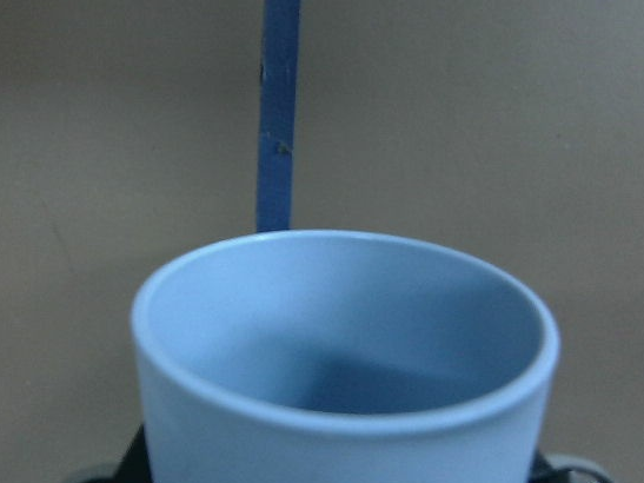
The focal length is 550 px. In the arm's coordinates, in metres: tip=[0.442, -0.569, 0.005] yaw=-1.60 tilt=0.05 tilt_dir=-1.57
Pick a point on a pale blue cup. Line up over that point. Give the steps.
Pale blue cup: at (345, 395)
Going straight down, the gripper lands at: (318, 413)
Error right in the image ≈ 0.009 m
Error up in the image ≈ 0.005 m
Image right, in the arm's axes = (cos(yaw), sin(yaw)) = (cos(-1.60), sin(-1.60)) = (-0.029, -1.000)
Image up, in the arm's axes = (-sin(yaw), cos(yaw)) = (1.000, -0.029)
Move = error right × image right + error up × image up = 0.009 × (-0.029, -1.000) + 0.005 × (1.000, -0.029) = (0.005, -0.009) m
New position = tip + move = (0.442, -0.569) + (0.005, -0.009) = (0.447, -0.578) m
Length of the move = √(0.005² + (-0.009)²) = 0.010 m
Lined up already (within 0.02 m)? 0.010 < 0.02, so yes
